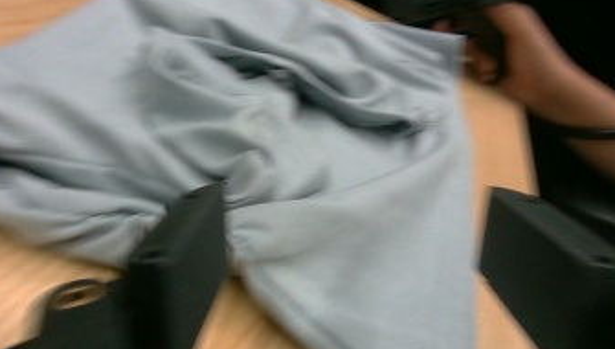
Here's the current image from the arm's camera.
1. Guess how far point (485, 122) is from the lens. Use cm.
34.6cm
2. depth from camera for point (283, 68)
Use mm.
237mm
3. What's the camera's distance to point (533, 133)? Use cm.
44.0cm
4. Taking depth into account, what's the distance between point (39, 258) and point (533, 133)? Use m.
0.467m
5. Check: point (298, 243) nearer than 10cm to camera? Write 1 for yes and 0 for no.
0
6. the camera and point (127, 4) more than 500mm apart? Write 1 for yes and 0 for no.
0
